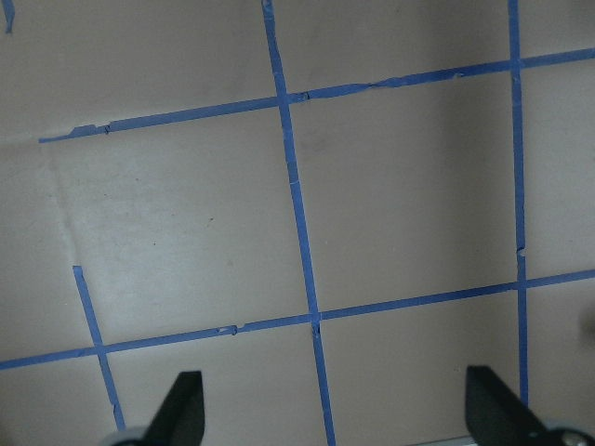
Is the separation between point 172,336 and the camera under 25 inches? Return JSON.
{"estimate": true}
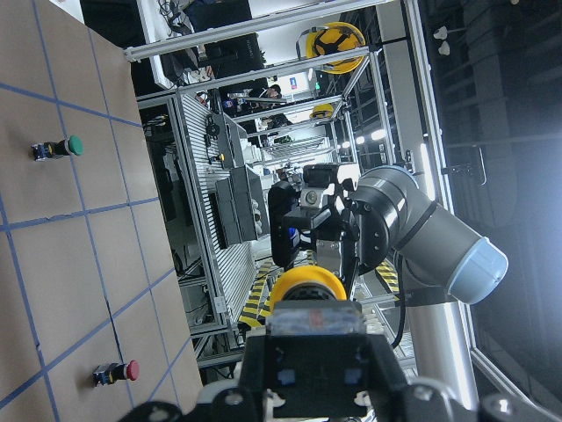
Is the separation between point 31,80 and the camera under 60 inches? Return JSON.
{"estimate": true}
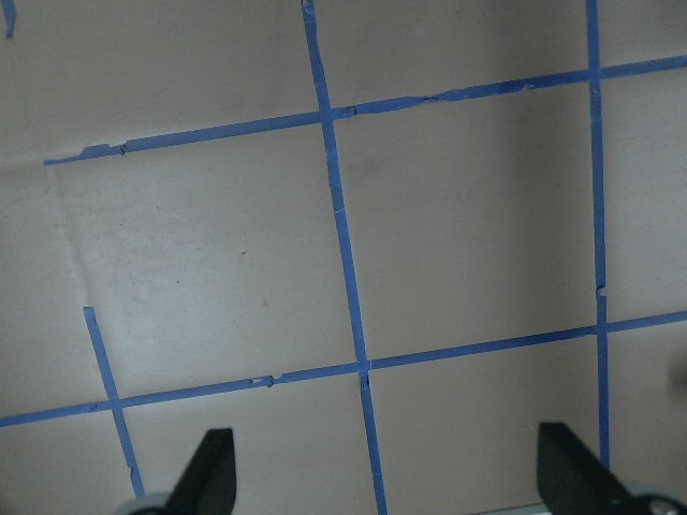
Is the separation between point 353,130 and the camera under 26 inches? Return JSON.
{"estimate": true}
